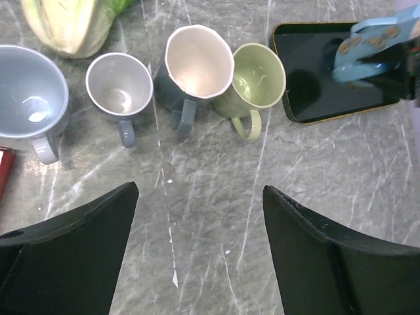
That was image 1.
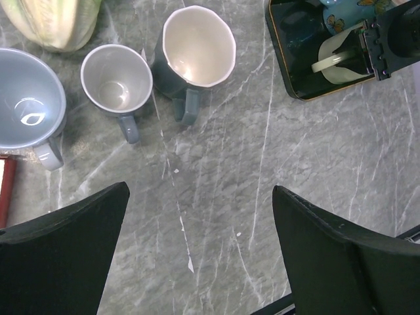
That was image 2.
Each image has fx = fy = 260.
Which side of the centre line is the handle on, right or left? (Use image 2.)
Left.
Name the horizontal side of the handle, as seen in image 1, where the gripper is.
Right.
